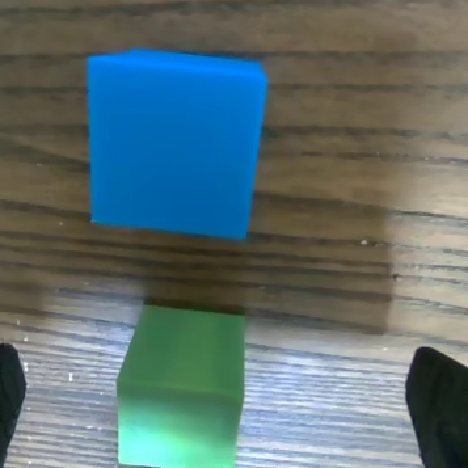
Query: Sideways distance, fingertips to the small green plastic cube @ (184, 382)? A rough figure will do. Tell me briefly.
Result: Approximately 6 millimeters to the left.
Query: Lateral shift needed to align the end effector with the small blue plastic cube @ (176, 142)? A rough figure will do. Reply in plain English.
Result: Roughly 6 millimeters to the left for the small blue plastic cube @ (176, 142).
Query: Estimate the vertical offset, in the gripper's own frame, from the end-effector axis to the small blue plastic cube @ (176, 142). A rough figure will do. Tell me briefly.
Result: The small blue plastic cube @ (176, 142) is 55 millimeters up.
